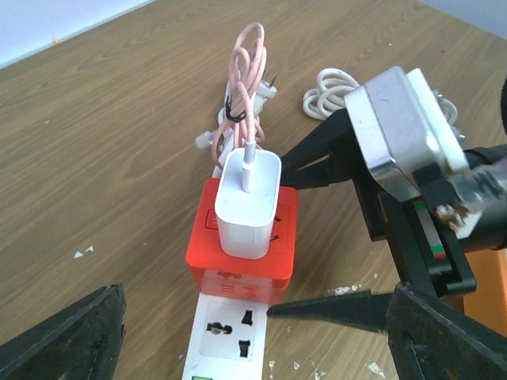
For a loop over y counting up from 0 in top-left-origin pixel coordinates, which is reached first, the white plug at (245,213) or the red cube socket?
a. the red cube socket b. the white plug
-> b
Which would a tape measure from the camera show a bigger reading for, the white plug or the white power strip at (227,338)?
a. the white power strip b. the white plug
-> a
